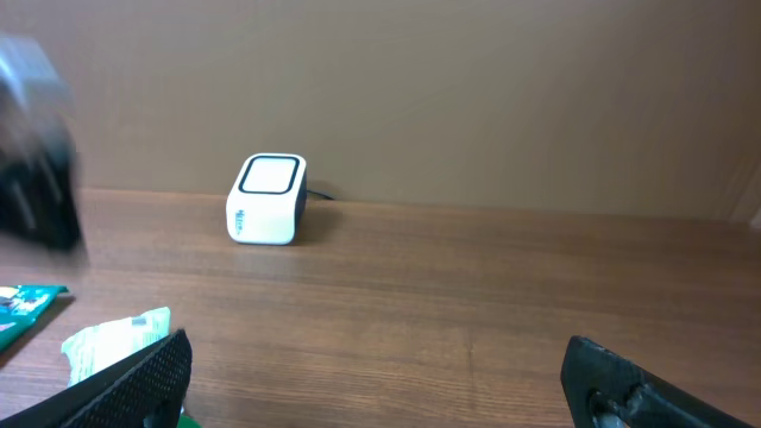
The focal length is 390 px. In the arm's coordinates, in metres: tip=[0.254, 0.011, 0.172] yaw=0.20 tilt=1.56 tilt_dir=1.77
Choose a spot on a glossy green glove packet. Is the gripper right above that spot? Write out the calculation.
Glossy green glove packet: at (25, 299)
Spot straight below the gripper: below the picture
Gap right in the picture ≈ -0.336 m
Gap up in the picture ≈ 0.225 m
Picture right, in the arm's axes = (cos(yaw), sin(yaw)) = (cos(0.20), sin(0.20)) = (0.980, 0.199)
Picture up, in the arm's axes = (-sin(yaw), cos(yaw)) = (-0.199, 0.980)
Move = gap right × picture right + gap up × picture up = -0.336 × (0.980, 0.199) + 0.225 × (-0.199, 0.980) = (-0.374, 0.154) m
Goal = tip + move = (0.254, 0.011) + (-0.374, 0.154) = (-0.120, 0.165) m
Distance to move = √((-0.374)² + 0.154²) = 0.404 m
Lined up (within 0.02 m)? 0.404 ≥ 0.02, so no
